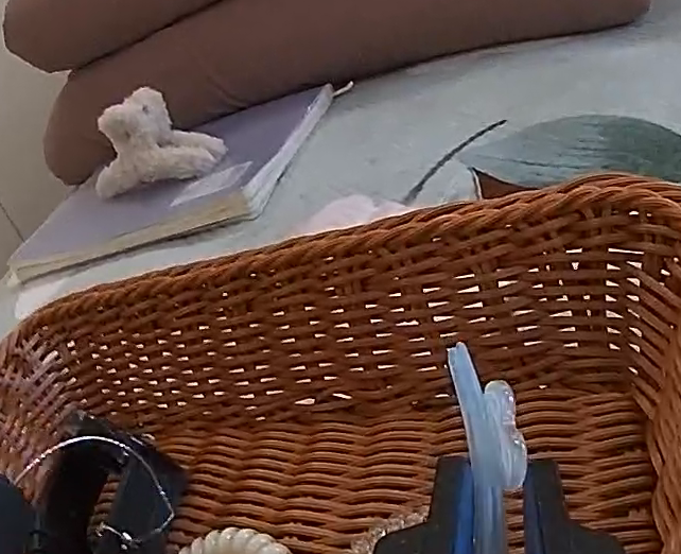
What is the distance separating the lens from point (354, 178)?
399 mm

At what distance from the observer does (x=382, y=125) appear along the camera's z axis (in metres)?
0.454

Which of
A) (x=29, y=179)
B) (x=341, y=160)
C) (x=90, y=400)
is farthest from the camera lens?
(x=29, y=179)

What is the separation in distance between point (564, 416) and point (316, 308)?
0.292 feet

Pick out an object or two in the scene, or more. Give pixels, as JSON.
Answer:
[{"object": "translucent clip", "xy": [494, 454]}]

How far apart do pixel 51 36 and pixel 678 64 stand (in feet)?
1.852

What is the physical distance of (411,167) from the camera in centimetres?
38.3

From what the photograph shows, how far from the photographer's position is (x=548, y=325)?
19.3 centimetres

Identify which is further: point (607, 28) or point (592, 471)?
point (607, 28)

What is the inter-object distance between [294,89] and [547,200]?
1.343 feet

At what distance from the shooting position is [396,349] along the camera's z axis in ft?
0.703

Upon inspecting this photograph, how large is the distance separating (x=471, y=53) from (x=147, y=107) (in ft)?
0.863

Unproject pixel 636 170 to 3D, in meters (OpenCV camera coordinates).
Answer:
(0.143, -0.054, 0.294)

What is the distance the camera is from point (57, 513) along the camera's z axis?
0.209 metres

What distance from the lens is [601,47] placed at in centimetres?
43.6

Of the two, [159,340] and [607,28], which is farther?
[607,28]

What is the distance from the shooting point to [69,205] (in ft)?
1.880

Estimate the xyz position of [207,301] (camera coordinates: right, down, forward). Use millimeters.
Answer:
(-49, 9, 237)
